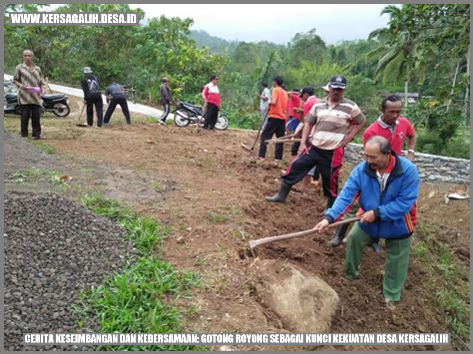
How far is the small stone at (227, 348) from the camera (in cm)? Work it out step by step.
Endpoints: (218, 349), (234, 349)
True size: about 10.2 cm
Size in the image = 234 - 218 = 16 px
Focal length: about 410 px
Distance = focal length * true size / size in the image = 410 * 10.2 / 16 = 261.4 cm
